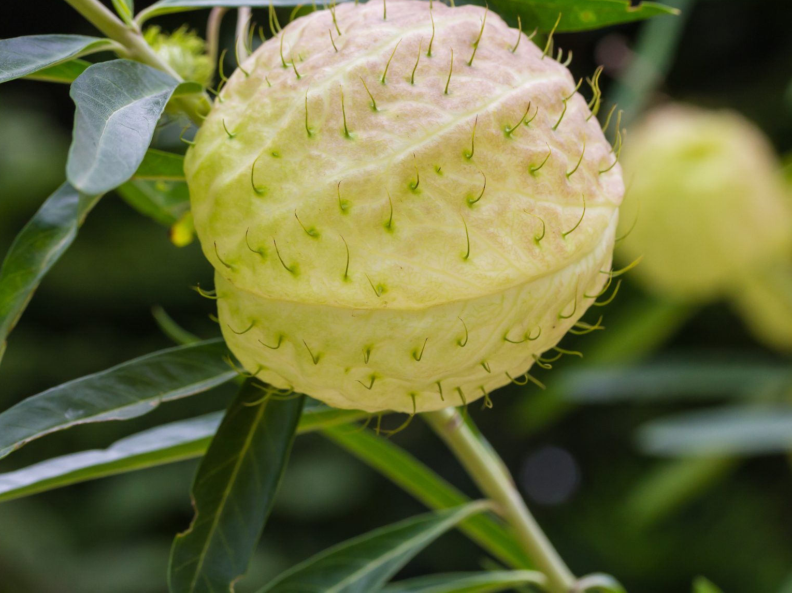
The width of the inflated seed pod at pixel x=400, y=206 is 5.6 centimeters.
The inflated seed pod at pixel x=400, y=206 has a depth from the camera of 19.1 centimeters.
